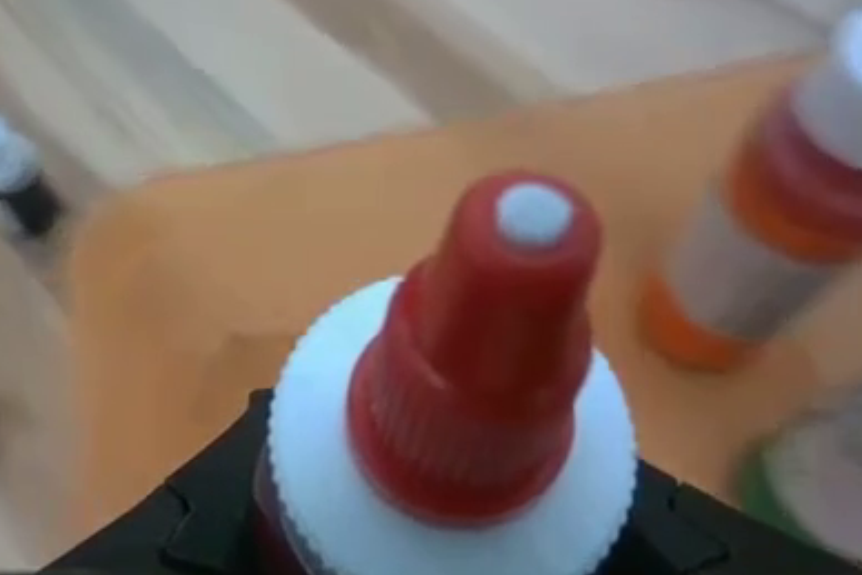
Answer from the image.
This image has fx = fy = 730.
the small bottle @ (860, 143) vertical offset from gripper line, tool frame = up: 1.5 inches
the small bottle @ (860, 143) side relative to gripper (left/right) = right
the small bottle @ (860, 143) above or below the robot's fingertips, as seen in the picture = above
